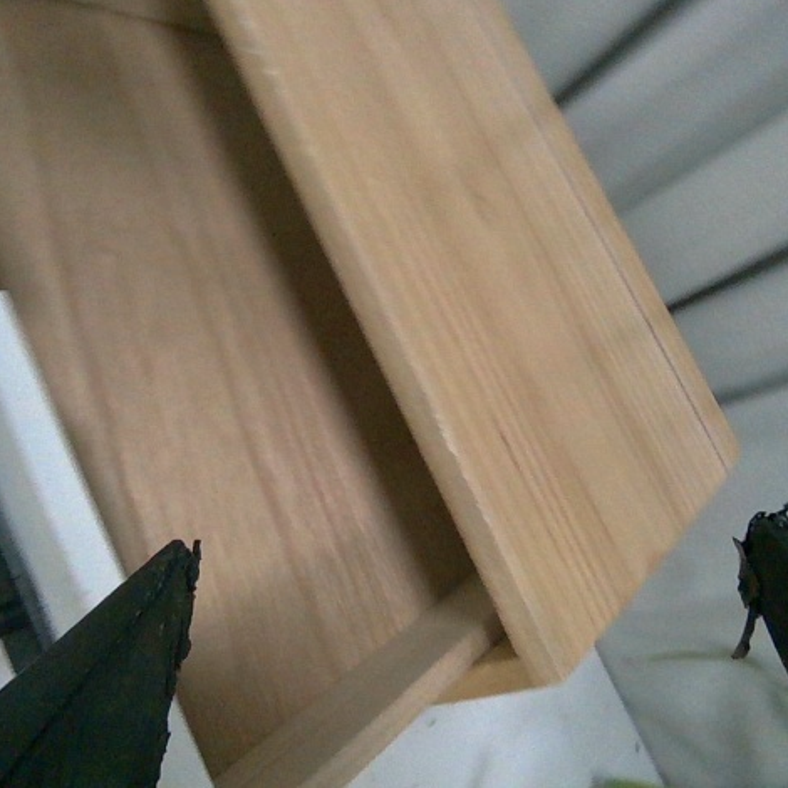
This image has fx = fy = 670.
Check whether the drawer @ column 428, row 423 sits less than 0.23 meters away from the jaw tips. Yep
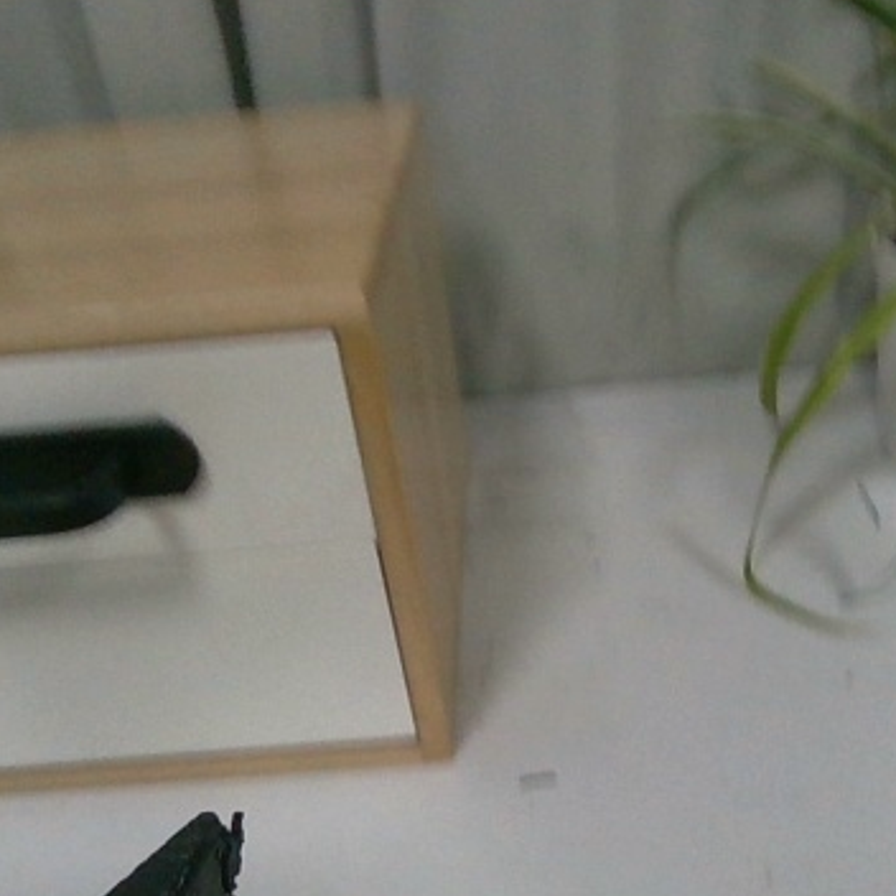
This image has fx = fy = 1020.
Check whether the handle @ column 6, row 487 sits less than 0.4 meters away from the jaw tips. Yep
